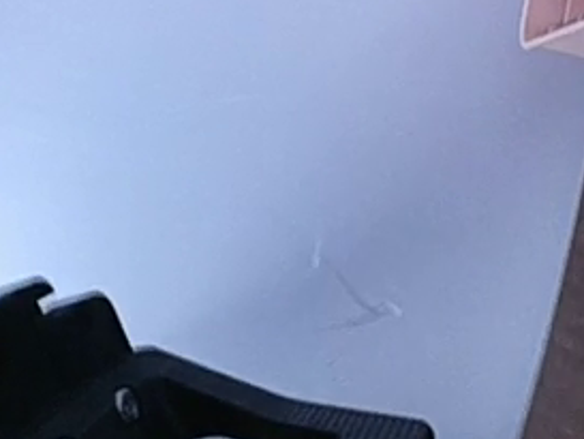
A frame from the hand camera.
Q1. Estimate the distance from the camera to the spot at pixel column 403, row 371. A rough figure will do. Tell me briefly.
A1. Depth: 0.66 metres.

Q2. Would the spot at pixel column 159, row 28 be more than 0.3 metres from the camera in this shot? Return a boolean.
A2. True

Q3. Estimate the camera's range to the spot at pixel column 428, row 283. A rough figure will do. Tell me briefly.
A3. It's about 0.66 metres away.

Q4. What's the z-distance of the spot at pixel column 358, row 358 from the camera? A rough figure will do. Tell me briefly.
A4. I'd estimate 0.66 metres.

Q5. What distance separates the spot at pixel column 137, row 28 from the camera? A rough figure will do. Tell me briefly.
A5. 0.65 metres, roughly.

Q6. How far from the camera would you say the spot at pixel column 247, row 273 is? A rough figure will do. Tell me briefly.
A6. It's roughly 0.66 metres from the lens.

